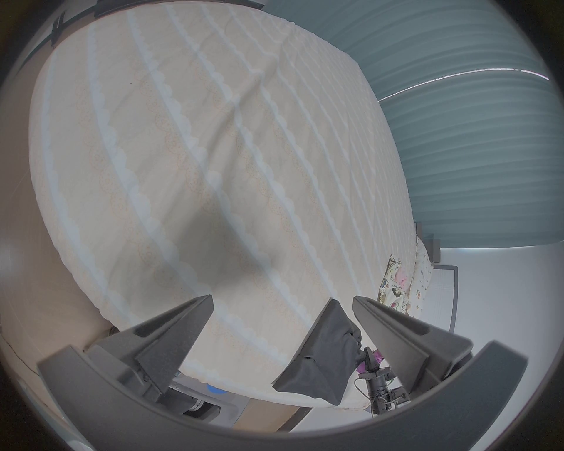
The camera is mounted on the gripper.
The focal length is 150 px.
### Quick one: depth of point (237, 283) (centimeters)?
Close to 16.5 cm.

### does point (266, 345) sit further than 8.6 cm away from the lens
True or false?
true

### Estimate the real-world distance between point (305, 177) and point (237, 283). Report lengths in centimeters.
Best guess: 18.2 cm.

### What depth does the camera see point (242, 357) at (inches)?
That's 6.2 in.

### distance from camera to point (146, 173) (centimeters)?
Looks like 11.0 cm.

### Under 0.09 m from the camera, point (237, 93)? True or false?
false

